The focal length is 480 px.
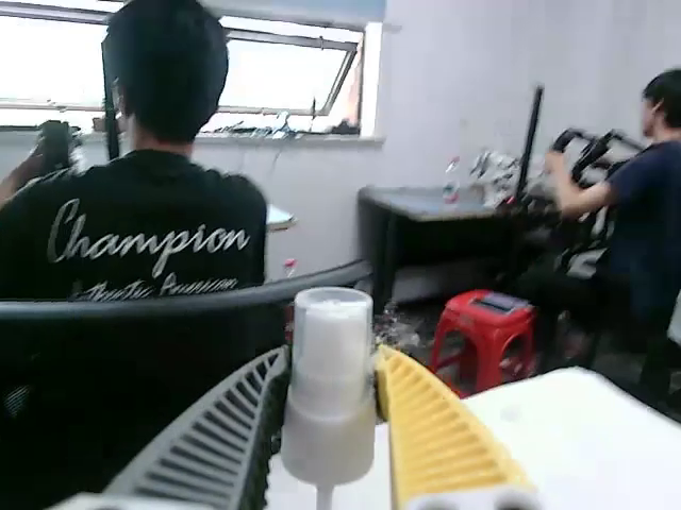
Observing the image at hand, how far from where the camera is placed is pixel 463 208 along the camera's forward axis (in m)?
2.065

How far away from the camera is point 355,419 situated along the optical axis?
0.119 meters

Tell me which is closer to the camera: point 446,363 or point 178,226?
point 178,226

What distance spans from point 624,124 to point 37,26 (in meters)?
3.012

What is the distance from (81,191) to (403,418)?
26.37 inches

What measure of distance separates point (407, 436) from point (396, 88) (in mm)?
2340

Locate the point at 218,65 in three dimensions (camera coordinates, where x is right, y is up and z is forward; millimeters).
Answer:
(-179, 278, 700)

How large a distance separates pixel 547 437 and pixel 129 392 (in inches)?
19.88

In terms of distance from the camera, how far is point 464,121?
246.4cm

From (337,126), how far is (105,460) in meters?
1.871

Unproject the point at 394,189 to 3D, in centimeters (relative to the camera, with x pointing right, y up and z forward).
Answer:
(26.1, 33.2, 238.9)

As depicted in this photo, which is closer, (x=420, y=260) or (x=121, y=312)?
(x=121, y=312)

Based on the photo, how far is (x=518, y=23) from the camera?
2425 millimetres

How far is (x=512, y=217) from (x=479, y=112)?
666 millimetres

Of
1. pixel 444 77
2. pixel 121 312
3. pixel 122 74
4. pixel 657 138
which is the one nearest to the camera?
pixel 121 312

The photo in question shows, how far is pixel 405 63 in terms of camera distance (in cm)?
225.3

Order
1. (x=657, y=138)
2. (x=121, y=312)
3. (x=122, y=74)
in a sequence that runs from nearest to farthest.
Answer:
(x=121, y=312) < (x=122, y=74) < (x=657, y=138)

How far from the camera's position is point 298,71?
2.191m

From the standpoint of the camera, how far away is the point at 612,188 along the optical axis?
5.165 feet

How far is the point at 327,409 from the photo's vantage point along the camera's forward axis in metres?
0.117

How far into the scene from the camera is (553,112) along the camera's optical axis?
2657 mm

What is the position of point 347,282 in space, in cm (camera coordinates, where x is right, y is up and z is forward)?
(0.7, -3.1, 57.7)
